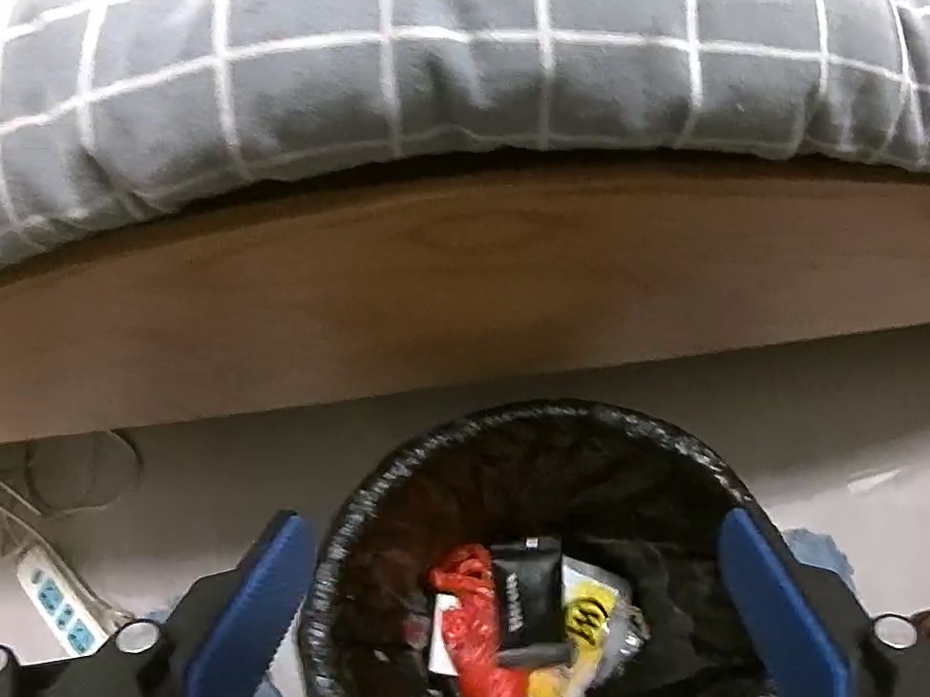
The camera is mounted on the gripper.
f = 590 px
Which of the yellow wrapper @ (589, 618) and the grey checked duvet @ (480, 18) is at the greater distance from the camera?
the yellow wrapper
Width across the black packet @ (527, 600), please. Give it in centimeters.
5.0 cm
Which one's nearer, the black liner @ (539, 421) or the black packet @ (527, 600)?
the black liner
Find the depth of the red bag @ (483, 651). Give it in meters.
0.413 m
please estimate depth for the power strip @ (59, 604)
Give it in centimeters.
46.3 cm
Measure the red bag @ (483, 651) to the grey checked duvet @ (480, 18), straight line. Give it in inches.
16.3 in
